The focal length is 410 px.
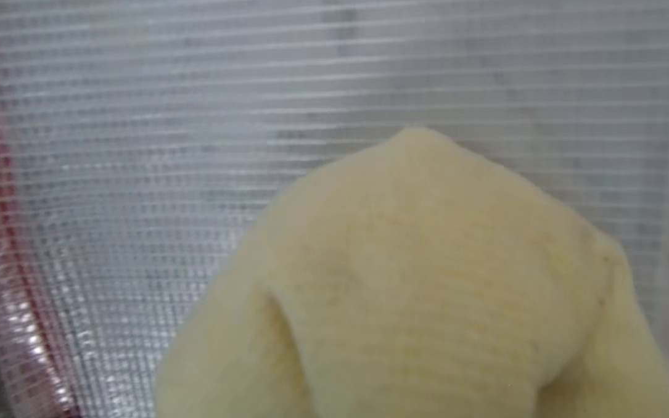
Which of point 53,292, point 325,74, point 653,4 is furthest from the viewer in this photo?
point 53,292

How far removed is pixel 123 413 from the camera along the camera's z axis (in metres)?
0.15

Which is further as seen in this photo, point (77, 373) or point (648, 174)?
point (77, 373)

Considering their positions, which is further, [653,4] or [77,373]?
[77,373]

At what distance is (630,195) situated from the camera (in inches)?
3.07

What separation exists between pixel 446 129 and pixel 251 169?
0.05 metres

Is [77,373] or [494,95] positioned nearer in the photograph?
[494,95]

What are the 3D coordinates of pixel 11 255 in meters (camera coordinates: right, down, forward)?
(-0.090, 0.011, 0.142)

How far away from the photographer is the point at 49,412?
0.517ft

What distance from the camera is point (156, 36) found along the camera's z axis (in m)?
0.10

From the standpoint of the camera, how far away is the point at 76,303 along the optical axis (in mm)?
140

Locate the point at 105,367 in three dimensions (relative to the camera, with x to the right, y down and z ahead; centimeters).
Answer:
(-6.5, 4.2, 14.5)

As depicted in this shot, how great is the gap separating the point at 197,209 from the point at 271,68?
0.04 meters

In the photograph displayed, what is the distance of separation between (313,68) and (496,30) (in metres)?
0.04

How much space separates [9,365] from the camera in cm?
15.7

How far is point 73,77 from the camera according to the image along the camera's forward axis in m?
0.12

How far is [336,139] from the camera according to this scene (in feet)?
0.32

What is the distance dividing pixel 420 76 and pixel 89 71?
0.270ft

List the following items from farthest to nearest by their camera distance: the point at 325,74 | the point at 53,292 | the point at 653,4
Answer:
the point at 53,292 > the point at 325,74 > the point at 653,4

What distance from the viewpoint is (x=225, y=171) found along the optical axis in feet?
0.36

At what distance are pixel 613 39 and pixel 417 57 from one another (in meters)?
0.04

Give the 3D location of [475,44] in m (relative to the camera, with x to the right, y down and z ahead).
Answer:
(0.029, -0.032, 0.079)

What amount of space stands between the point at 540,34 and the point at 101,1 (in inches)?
3.94
